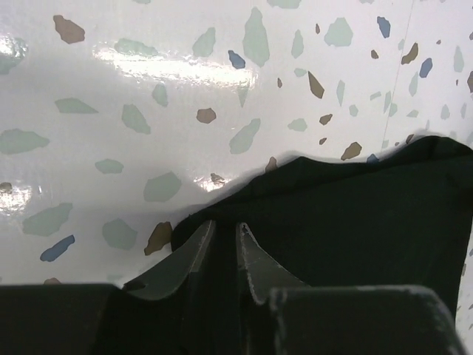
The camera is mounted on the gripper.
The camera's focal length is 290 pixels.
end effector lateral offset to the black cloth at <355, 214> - 8.9 centimetres right
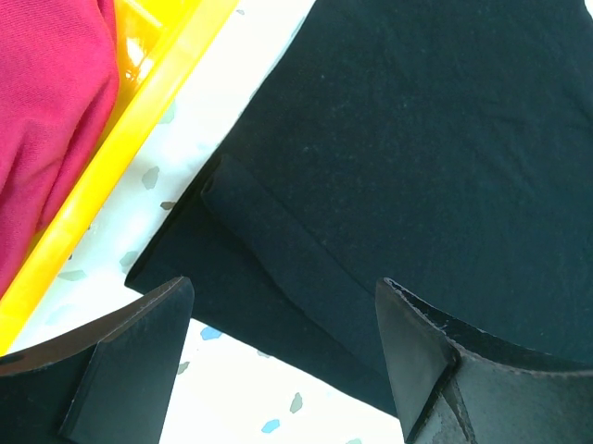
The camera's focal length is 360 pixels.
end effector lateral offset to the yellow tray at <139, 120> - 5.5 centimetres left
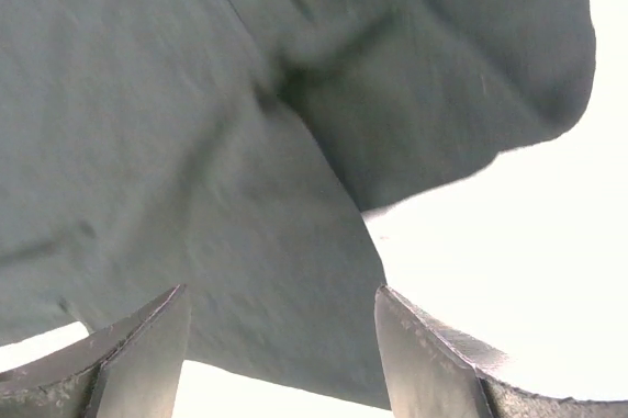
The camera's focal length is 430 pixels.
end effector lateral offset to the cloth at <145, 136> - 7.1 centimetres left
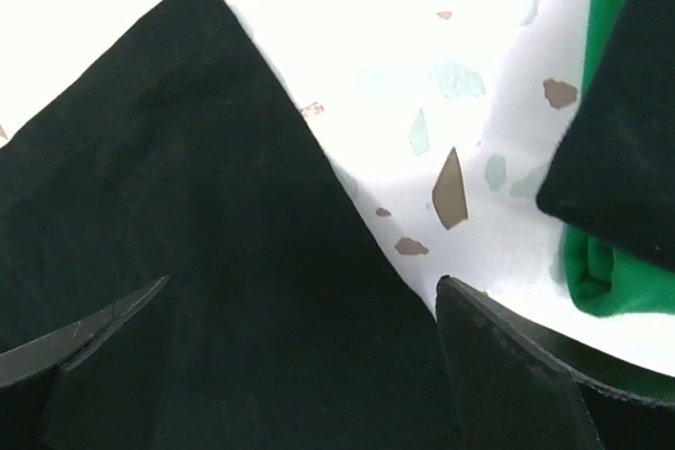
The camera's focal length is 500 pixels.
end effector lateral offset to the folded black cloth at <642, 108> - 7.0 centimetres right
